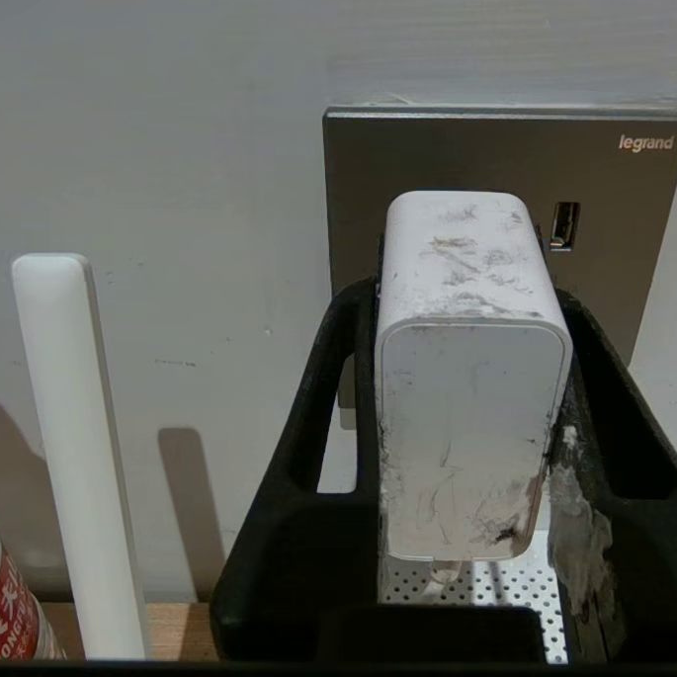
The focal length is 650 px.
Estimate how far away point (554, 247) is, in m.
0.162
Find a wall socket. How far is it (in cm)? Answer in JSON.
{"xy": [504, 162], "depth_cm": 14.9}
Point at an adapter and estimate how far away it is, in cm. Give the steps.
Position in the image: (469, 399)
Opposite edges: (375, 377), (568, 377)
Size in the image = 568 - 375 = 193 px
Physical size ≈ 3.1 cm
Depth = focal length * physical size / size in the image = 650 * 3.1 / 193 = 10.4 cm
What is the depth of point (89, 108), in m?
0.152
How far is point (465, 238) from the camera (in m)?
0.114
